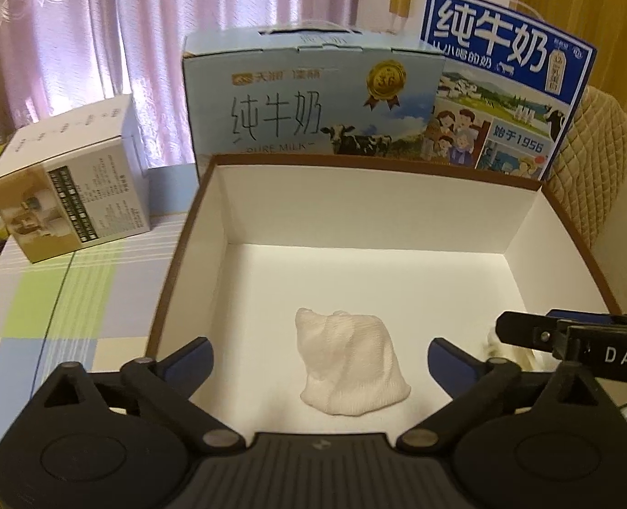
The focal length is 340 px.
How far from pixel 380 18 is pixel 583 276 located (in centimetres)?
89.8

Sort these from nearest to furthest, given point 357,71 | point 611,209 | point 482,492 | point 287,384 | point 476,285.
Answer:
1. point 482,492
2. point 287,384
3. point 357,71
4. point 476,285
5. point 611,209

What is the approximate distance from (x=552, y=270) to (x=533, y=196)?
84mm

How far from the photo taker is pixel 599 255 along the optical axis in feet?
2.31

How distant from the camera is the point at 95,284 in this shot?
32.0 cm

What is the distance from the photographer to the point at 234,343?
292 millimetres

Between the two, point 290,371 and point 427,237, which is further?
point 427,237

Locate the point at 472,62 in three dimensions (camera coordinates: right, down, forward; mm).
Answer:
(196, -241, 340)

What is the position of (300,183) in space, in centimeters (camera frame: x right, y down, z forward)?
(-1.2, -6.5, 31.0)

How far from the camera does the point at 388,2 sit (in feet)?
2.35

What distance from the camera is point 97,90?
1.00 metres

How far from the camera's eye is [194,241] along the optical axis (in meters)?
0.24

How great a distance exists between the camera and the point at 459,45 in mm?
332

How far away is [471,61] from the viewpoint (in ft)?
1.11

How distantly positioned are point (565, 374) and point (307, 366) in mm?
202

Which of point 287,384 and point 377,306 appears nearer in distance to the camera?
point 287,384

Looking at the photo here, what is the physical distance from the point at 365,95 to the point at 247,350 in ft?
0.91

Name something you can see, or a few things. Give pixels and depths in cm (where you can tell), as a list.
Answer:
- smaller white box (71, 197): 29.5 cm
- checked tablecloth (57, 296): 30.2 cm
- clip (520, 355)
